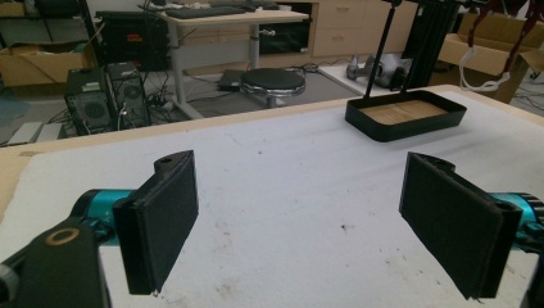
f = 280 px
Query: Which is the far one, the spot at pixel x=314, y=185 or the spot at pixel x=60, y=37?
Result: spot at pixel x=60, y=37
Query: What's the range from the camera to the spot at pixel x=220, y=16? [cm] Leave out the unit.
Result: 144
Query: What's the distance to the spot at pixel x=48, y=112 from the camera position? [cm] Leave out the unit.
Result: 182
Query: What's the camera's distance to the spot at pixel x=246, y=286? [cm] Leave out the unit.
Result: 22
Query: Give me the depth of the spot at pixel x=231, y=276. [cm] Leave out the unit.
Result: 23
